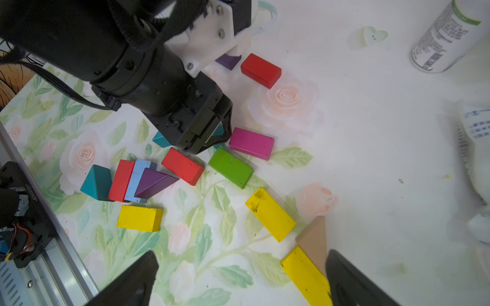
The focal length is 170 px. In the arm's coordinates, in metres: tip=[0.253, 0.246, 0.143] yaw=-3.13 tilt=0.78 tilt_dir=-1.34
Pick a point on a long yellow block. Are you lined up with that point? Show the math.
Long yellow block: pixel (270, 213)
Going straight down, the gripper lands at: (263, 233)
Gap right in the picture ≈ 0.011 m
Gap up in the picture ≈ 0.023 m
Picture right, in the arm's axes = (cos(yaw), sin(yaw)) = (cos(-3.13), sin(-3.13)) = (-1.000, -0.012)
Picture up, in the arm's axes = (-sin(yaw), cos(yaw)) = (0.012, -1.000)
Move = gap right × picture right + gap up × picture up = 0.011 × (-1.000, -0.012) + 0.023 × (0.012, -1.000) = (-0.011, -0.023) m
New position = tip + move = (0.253, 0.246) + (-0.011, -0.023) = (0.242, 0.223) m
Length of the move = √((-0.011)² + (-0.023)²) = 0.025 m
Lined up (within 0.02 m)? 0.025 ≥ 0.02, so no
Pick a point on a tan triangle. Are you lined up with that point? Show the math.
Tan triangle: pixel (314, 241)
Going straight down, the gripper lands at: (263, 233)
Gap right in the picture ≈ 0.056 m
Gap up in the picture ≈ -0.004 m
Picture right, in the arm's axes = (cos(yaw), sin(yaw)) = (cos(-3.13), sin(-3.13)) = (-1.000, -0.012)
Picture up, in the arm's axes = (-sin(yaw), cos(yaw)) = (0.012, -1.000)
Move = gap right × picture right + gap up × picture up = 0.056 × (-1.000, -0.012) + (-0.004) × (0.012, -1.000) = (-0.056, 0.003) m
New position = tip + move = (0.253, 0.246) + (-0.056, 0.003) = (0.197, 0.249) m
Length of the move = √((-0.056)² + 0.003²) = 0.056 m
Lined up (within 0.02 m)? 0.056 ≥ 0.02, so no
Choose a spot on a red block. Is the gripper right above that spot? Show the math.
Red block: pixel (120, 180)
Going straight down, the gripper lands at: (263, 233)
Gap right in the picture ≈ -0.214 m
Gap up in the picture ≈ 0.066 m
Picture right, in the arm's axes = (cos(yaw), sin(yaw)) = (cos(-3.13), sin(-3.13)) = (-1.000, -0.012)
Picture up, in the arm's axes = (-sin(yaw), cos(yaw)) = (0.012, -1.000)
Move = gap right × picture right + gap up × picture up = -0.214 × (-1.000, -0.012) + 0.066 × (0.012, -1.000) = (0.215, -0.063) m
New position = tip + move = (0.253, 0.246) + (0.215, -0.063) = (0.468, 0.183) m
Length of the move = √(0.215² + (-0.063)²) = 0.224 m
Lined up (within 0.02 m)? 0.224 ≥ 0.02, so no
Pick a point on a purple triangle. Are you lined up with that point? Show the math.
Purple triangle: pixel (154, 182)
Going straight down, the gripper lands at: (263, 233)
Gap right in the picture ≈ -0.146 m
Gap up in the picture ≈ 0.059 m
Picture right, in the arm's axes = (cos(yaw), sin(yaw)) = (cos(-3.13), sin(-3.13)) = (-1.000, -0.012)
Picture up, in the arm's axes = (-sin(yaw), cos(yaw)) = (0.012, -1.000)
Move = gap right × picture right + gap up × picture up = -0.146 × (-1.000, -0.012) + 0.059 × (0.012, -1.000) = (0.147, -0.057) m
New position = tip + move = (0.253, 0.246) + (0.147, -0.057) = (0.400, 0.189) m
Length of the move = √(0.147² + (-0.057)²) = 0.158 m
Lined up (within 0.02 m)? 0.158 ≥ 0.02, so no
